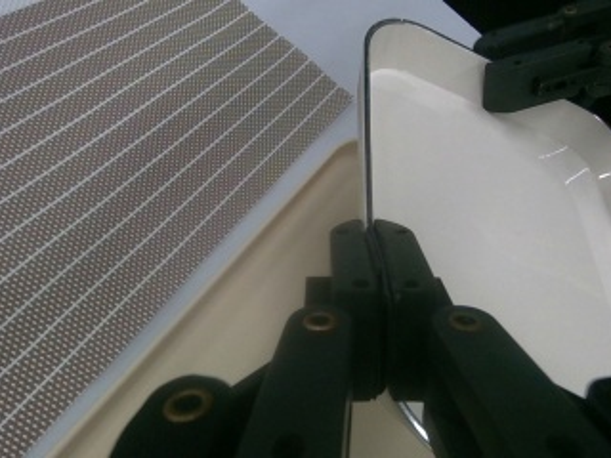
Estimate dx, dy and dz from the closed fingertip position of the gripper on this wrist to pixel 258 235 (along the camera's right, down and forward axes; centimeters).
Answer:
(-3.8, -0.4, 8.8)

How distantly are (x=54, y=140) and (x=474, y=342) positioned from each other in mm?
202

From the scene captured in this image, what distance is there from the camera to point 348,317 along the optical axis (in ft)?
0.239

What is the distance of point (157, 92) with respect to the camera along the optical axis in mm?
225

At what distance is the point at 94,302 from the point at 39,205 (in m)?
0.049

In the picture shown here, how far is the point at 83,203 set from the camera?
0.618 ft

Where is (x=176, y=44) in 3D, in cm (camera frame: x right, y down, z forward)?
(-7.4, -10.6, 24.3)

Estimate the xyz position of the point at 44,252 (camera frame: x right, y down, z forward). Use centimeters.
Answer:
(-10.6, 1.0, 17.5)

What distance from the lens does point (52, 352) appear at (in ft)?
0.532

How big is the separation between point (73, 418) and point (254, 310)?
79 millimetres

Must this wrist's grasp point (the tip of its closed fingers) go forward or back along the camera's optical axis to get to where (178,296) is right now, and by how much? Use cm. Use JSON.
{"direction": "forward", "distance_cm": 7.4}

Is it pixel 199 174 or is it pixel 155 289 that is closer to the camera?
pixel 155 289

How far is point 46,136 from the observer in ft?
0.639

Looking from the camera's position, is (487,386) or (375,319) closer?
(487,386)

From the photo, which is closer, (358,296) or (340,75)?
(358,296)

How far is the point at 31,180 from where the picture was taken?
0.185 m

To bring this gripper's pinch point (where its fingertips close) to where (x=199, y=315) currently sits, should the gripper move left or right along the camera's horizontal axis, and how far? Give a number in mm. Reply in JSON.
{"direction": "left", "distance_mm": 62}

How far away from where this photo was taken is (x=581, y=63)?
16.5 cm

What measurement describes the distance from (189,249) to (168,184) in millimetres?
35

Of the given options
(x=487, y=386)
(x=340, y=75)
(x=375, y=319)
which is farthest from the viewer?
(x=340, y=75)

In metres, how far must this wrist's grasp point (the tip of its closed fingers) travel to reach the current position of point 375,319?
0.035

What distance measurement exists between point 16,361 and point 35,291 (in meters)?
0.027

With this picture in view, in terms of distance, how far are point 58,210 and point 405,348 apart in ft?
0.549

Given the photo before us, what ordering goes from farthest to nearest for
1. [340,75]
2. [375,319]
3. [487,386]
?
[340,75], [375,319], [487,386]

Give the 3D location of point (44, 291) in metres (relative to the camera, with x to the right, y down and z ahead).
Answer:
(-0.103, 0.025, 0.169)

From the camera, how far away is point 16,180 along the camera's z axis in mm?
182

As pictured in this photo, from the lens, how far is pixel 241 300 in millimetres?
193
